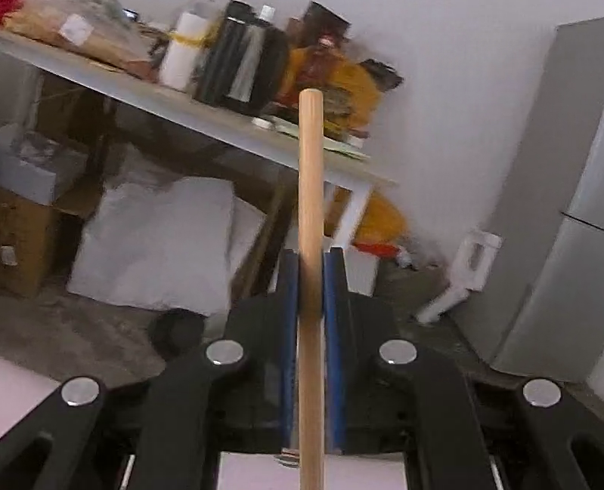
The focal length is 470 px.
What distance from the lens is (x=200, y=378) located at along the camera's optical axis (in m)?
0.082

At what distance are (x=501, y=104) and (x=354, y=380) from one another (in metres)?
2.322

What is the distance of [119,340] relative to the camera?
1.253 metres

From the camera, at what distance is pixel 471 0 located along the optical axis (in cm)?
191.8

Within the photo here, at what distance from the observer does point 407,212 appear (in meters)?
2.236

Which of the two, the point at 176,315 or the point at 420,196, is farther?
the point at 420,196

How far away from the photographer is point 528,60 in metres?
2.005

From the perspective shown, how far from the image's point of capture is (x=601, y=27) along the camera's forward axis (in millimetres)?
1563

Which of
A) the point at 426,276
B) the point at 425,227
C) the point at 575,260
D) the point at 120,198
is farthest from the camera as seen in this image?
the point at 425,227

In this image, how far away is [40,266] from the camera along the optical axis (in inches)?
46.34

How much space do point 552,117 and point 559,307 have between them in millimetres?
874

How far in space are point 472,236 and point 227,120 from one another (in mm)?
1714

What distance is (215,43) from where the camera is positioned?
2.892 feet

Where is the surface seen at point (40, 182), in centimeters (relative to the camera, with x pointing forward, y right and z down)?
(107.5, -68.6, -13.4)

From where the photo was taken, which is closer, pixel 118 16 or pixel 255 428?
pixel 255 428

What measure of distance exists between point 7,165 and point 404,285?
1.571 m

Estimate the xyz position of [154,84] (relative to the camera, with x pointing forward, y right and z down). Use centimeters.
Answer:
(89.1, -31.1, -32.5)

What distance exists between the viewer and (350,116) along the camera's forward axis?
4.022 feet

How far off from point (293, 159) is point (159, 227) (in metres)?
0.674

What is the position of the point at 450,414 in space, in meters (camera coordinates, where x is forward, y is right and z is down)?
(0.072, 0.024, 0.030)

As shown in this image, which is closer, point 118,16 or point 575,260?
point 118,16

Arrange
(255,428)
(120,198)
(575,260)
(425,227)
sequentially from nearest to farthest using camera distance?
(255,428) → (120,198) → (575,260) → (425,227)

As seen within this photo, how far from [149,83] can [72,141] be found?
69.8 centimetres
